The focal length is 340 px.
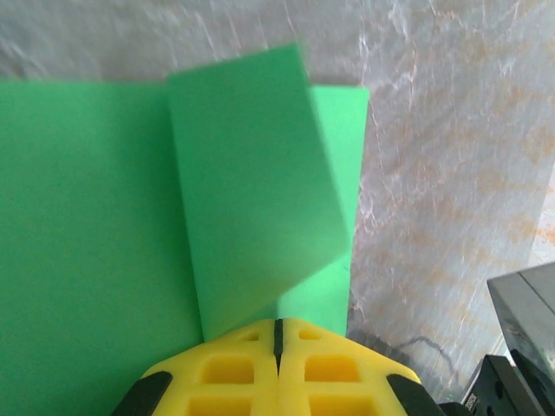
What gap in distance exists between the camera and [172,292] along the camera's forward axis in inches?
2.71

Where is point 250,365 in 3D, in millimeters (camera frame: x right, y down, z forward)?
(-5, 32, 70)

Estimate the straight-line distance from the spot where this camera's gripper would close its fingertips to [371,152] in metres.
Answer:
0.064

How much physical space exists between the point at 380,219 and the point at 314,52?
0.069 meters

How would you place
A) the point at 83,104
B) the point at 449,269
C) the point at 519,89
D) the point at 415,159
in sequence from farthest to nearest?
the point at 519,89, the point at 449,269, the point at 415,159, the point at 83,104

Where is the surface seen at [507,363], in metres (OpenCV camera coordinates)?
(0.103, 0.068, 0.149)

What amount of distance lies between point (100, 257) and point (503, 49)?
225 millimetres

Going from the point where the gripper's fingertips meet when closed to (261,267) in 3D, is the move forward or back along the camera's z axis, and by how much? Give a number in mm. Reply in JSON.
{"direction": "back", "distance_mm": 17}

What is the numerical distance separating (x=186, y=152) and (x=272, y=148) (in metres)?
0.017

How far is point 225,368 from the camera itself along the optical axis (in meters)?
0.071

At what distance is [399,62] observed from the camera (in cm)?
11.2

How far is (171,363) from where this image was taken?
67 mm

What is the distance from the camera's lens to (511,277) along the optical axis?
0.112m

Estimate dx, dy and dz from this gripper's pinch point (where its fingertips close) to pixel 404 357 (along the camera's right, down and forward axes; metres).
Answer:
(0.072, 0.048, 0.095)

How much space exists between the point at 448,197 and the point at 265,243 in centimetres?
14.0

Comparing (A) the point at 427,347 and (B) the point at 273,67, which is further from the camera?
(A) the point at 427,347

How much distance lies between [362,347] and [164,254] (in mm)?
46

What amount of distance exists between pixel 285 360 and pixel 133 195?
0.140ft

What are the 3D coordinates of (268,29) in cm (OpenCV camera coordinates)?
(-0.1, -3.8, 7.1)

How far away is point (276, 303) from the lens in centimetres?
8.9

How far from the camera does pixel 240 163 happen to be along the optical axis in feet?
0.214

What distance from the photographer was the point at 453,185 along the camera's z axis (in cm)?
18.0

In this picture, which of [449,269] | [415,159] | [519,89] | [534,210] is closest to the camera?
[415,159]

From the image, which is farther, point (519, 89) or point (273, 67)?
point (519, 89)

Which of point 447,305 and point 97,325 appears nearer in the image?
point 97,325

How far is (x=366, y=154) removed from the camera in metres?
0.110

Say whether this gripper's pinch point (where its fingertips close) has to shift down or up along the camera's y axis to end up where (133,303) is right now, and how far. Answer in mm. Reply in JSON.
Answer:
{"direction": "up", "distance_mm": 17}
